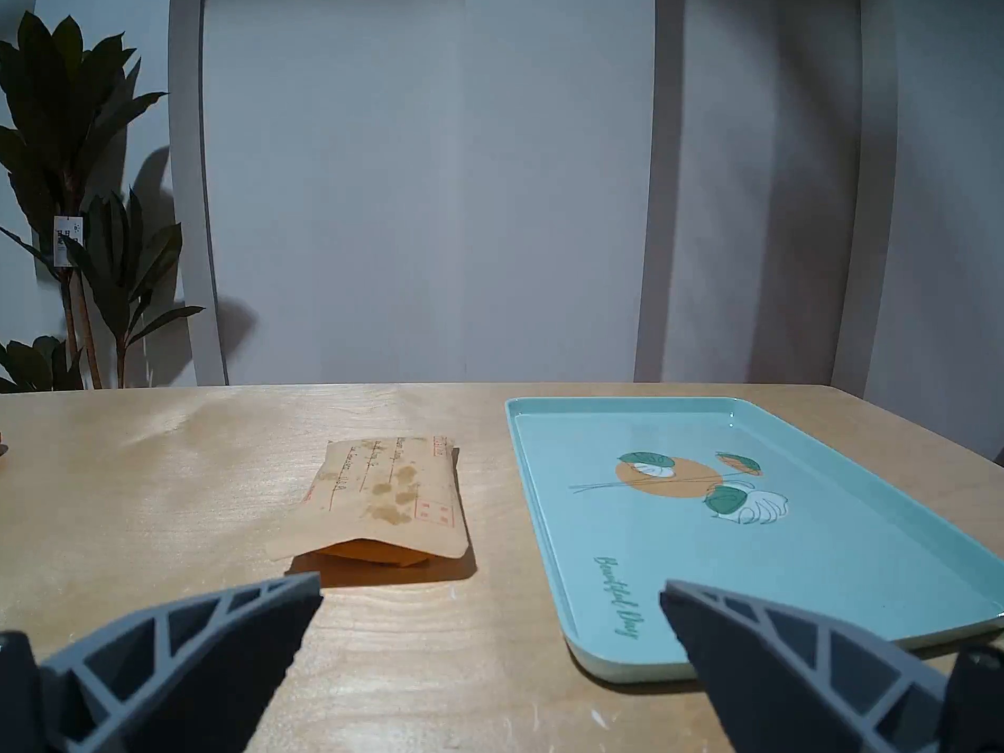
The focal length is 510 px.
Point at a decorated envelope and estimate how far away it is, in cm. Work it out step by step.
Location: (388, 494)
Opposite edges: (292, 511), (459, 497)
Size in pixels = √((459 − 292)² + (511 − 497)²) = 168 px
True size ≈ 8.8 cm
Distance = focal length × true size ÷ size in pixels = 510 × 8.8 ÷ 168 = 26.7 cm
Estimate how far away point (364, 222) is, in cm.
152.0
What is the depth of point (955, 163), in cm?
136.0
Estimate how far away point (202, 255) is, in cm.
146.1
